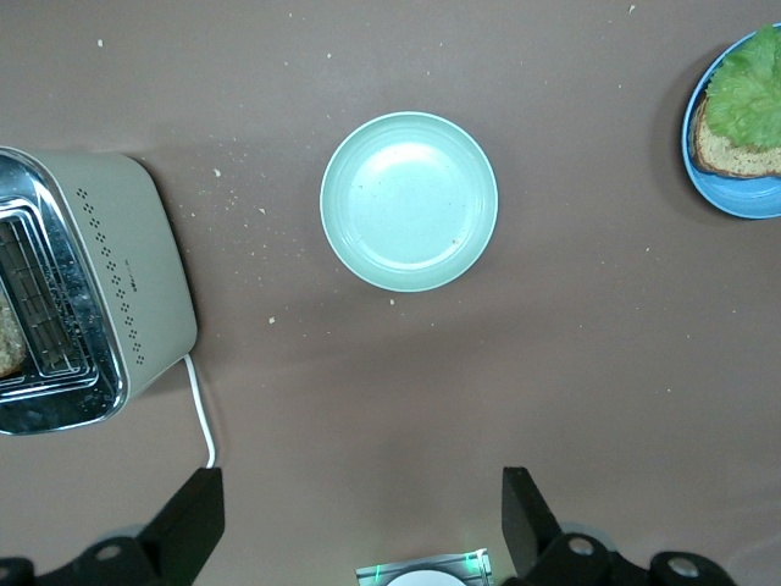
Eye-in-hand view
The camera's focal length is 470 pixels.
[request] The distance from the gripper fingertips to the toaster seen at (99, 316) is what? (in cm) Digits only.
[reply] 34.5
